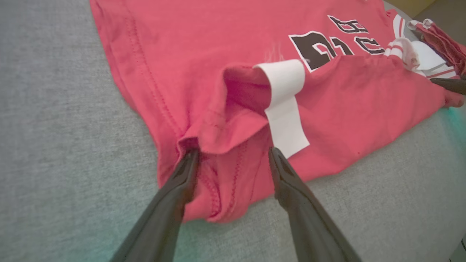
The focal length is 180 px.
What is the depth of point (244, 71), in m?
0.087
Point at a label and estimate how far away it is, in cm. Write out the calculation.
Position in the image: (285, 109)
Edge pixels: (279, 61), (296, 152)
Apparent size = √((296 − 279)² + (152 − 61)²) = 93 px
True size ≈ 5.6 cm
Distance from the camera = focal length × true size ÷ apparent size = 180 × 5.6 ÷ 93 = 10.8 cm
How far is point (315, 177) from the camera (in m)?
0.119
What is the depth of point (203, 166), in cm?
9.5
